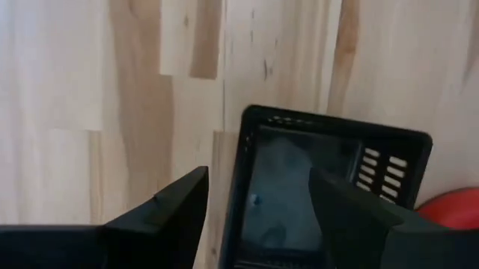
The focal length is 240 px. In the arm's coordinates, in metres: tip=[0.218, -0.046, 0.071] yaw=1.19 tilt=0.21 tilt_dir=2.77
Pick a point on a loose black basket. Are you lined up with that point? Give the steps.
Loose black basket: at (292, 175)
Going straight down, the gripper lands at: (254, 143)
Error right in the picture ~ 0.033 m
Error up in the picture ~ -0.029 m
Picture right, in the arm's axes = (cos(yaw), sin(yaw)) = (cos(1.19), sin(1.19)) = (0.372, 0.928)
Picture up, in the arm's axes = (-sin(yaw), cos(yaw)) = (-0.928, 0.372)
Move = error right * picture right + error up * picture up = 0.033 * (0.372, 0.928) + (-0.029) * (-0.928, 0.372) = (0.039, 0.020) m
New position = tip + move = (0.218, -0.046) + (0.039, 0.020) = (0.257, -0.026) m
Distance to move = sqrt(0.039**2 + 0.020**2) = 0.044 m
Lined up (within 0.02 m)? 0.044 >= 0.02, so no
